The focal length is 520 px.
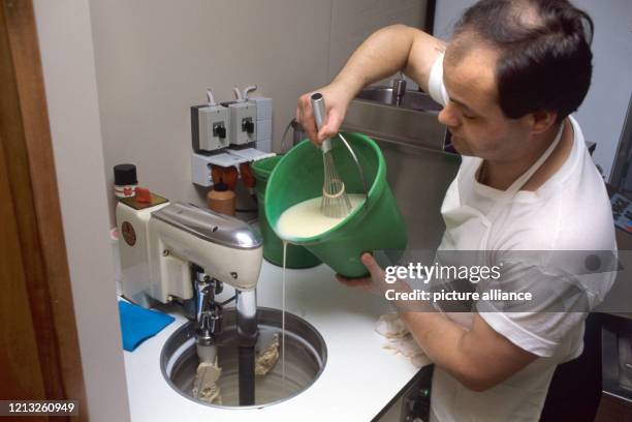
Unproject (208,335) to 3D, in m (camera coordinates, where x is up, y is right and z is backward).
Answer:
(-0.26, -0.22, -1.07)

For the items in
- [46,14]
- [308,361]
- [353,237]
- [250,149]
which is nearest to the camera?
[46,14]

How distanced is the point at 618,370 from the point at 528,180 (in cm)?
80

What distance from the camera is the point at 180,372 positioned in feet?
3.65

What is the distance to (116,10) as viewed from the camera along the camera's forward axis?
1079mm

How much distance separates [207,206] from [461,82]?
84 centimetres

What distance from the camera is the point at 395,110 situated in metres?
1.27

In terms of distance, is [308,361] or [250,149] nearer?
[308,361]

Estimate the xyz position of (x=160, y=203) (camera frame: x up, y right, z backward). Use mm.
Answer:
(16, -321, -1075)

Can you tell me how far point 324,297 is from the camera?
1.23 metres

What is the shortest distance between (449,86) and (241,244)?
1.41ft

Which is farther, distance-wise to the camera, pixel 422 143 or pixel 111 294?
pixel 422 143

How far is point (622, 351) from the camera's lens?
4.66 ft

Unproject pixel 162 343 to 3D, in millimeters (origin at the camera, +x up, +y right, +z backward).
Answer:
(-260, -301, -1020)

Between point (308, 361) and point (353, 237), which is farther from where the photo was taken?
point (308, 361)

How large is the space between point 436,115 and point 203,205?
2.17 feet

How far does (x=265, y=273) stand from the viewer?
1309mm

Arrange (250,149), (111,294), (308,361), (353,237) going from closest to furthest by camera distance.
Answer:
(111,294)
(353,237)
(308,361)
(250,149)

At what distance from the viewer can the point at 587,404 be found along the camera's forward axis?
163 cm

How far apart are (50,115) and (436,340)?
0.72m

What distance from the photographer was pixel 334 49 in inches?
65.9

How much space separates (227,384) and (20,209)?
0.90 meters

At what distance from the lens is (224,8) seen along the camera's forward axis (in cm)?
128
